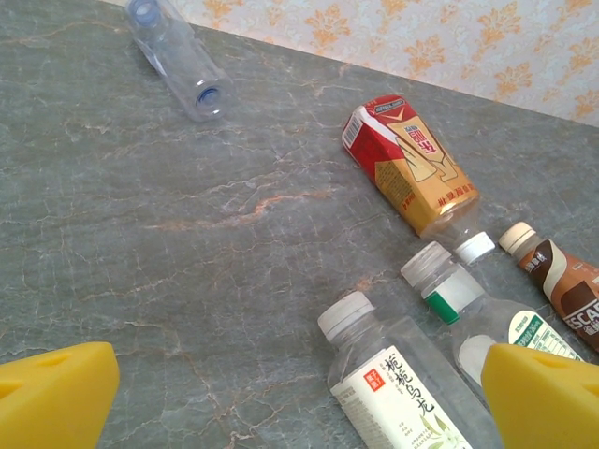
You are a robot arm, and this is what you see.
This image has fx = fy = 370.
camera depth of the white-labelled bottle at pixel x=402, y=387 = 0.22m
depth reading for the green-banded bottle at pixel x=473, y=313 = 0.28m
the spot at pixel x=220, y=121 range from camera = 0.38m
the spot at pixel x=343, y=248 behind the spot at pixel x=91, y=224 (depth) = 0.05m
depth difference (the spot at pixel x=69, y=64 farther than the spot at pixel x=106, y=216) = 0.08m
the spot at pixel x=583, y=265 depth estimate = 0.33m
range to the spot at pixel x=58, y=253 = 0.26m
